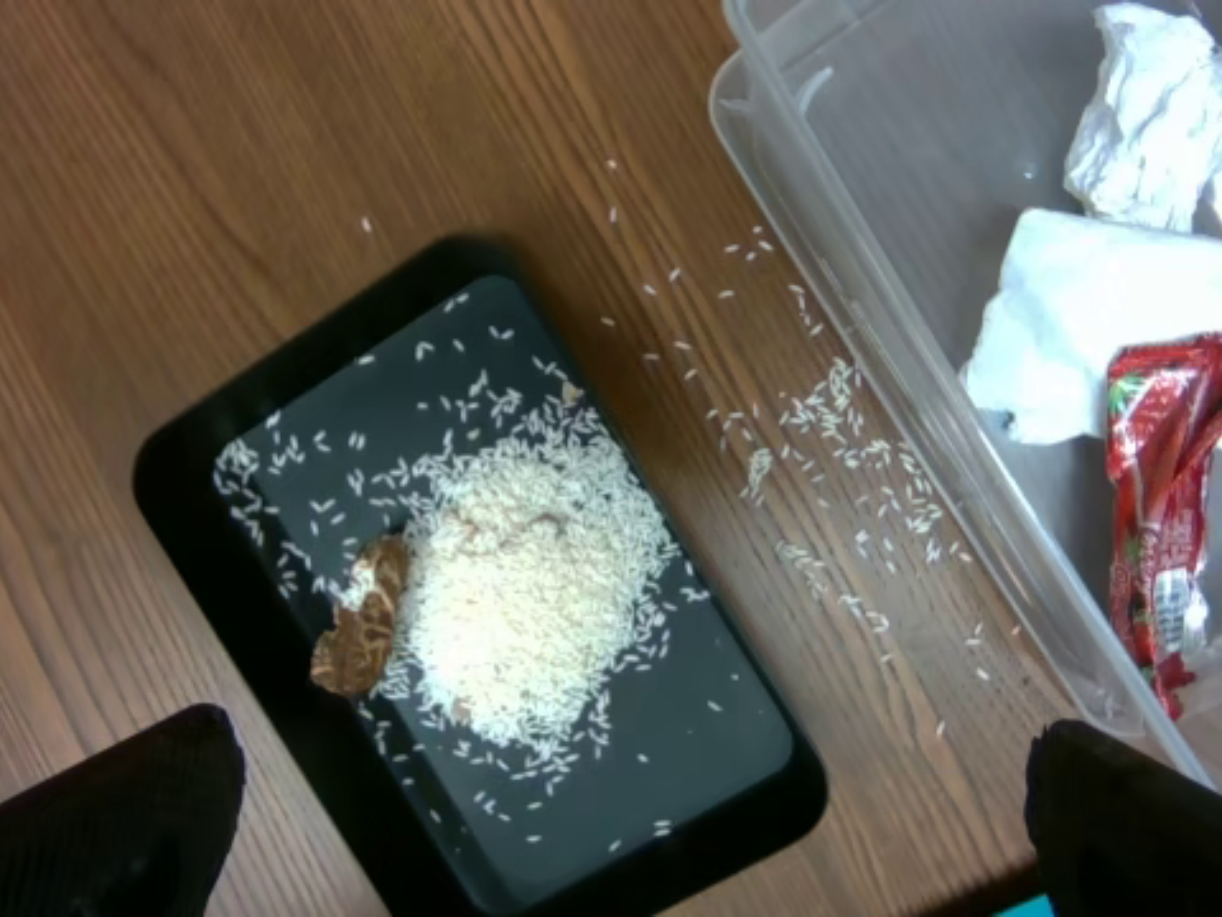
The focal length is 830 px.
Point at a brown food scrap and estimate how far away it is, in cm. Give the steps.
Location: (350, 650)
Opposite edges: (333, 692), (403, 542)
Size in the image = sqrt((403 - 333)^2 + (692 - 542)^2) = 166 px
Physical size: about 6.9 cm
Depth = focal length * physical size / size in the image = 830 * 6.9 / 166 = 34.5 cm
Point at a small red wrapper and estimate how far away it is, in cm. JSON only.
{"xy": [1182, 385], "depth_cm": 29.5}
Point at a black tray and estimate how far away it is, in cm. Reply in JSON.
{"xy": [706, 765], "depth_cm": 36.0}
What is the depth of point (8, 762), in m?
0.395
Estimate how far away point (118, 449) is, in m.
0.377
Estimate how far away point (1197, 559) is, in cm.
30.5
